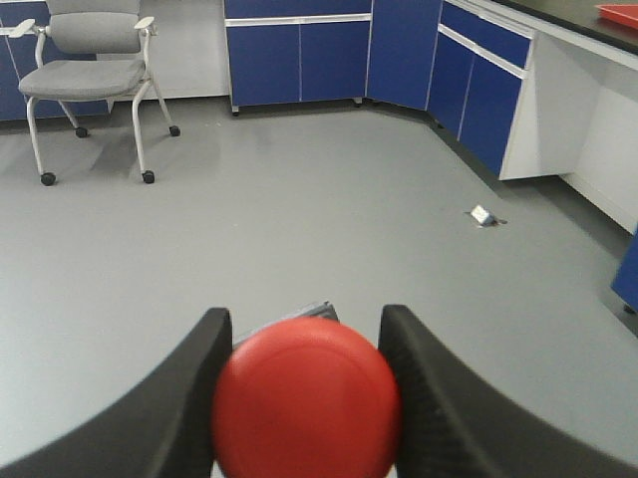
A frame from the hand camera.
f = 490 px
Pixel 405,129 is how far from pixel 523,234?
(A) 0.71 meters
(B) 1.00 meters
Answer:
B
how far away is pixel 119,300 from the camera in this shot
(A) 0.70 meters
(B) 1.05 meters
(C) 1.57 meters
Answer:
C
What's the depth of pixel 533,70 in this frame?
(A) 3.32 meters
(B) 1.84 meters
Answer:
B
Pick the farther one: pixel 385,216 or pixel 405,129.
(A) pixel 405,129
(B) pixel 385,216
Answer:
A
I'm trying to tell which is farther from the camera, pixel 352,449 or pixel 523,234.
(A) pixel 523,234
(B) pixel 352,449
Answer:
A
